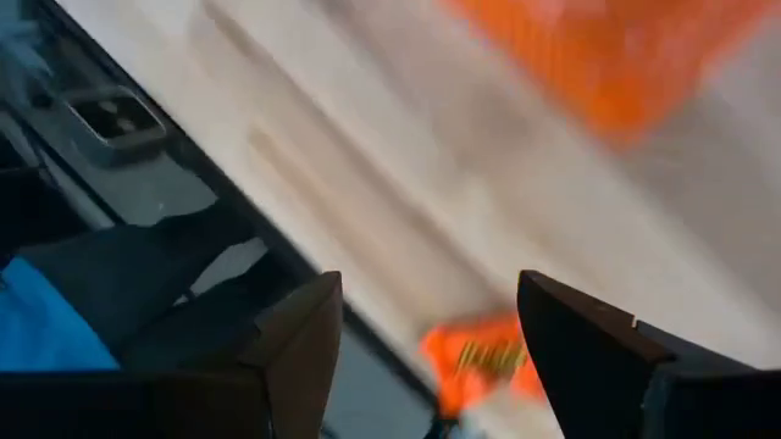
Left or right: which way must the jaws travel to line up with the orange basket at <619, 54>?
Right

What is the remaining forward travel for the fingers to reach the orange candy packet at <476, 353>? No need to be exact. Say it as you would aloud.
Ninety-nine millimetres

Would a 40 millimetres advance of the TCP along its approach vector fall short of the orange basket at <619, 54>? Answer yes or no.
Yes

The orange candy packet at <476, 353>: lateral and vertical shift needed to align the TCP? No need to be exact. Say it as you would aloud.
Thirty-six millimetres to the right / one hundred three millimetres down

